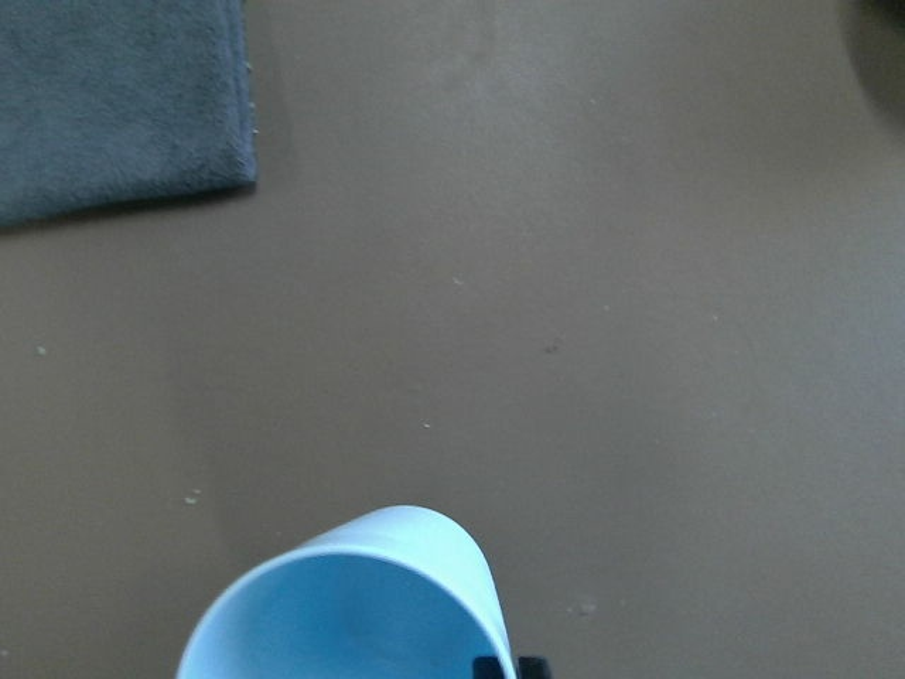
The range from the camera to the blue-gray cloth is 26.1 centimeters.
